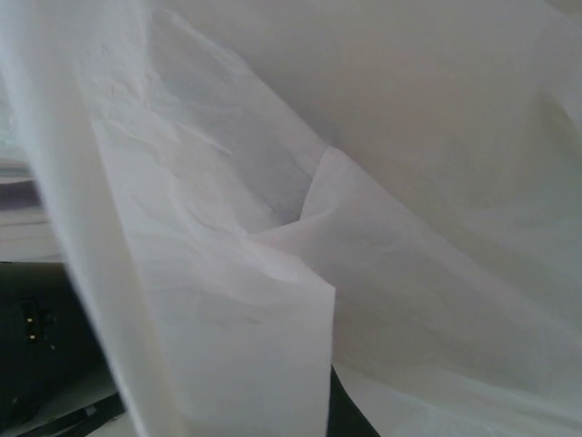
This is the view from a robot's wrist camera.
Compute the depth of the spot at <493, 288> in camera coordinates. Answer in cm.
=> 19.3 cm
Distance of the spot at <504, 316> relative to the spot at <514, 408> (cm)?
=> 5.1 cm
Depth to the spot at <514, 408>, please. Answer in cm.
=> 19.4 cm
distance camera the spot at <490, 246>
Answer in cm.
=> 19.2 cm
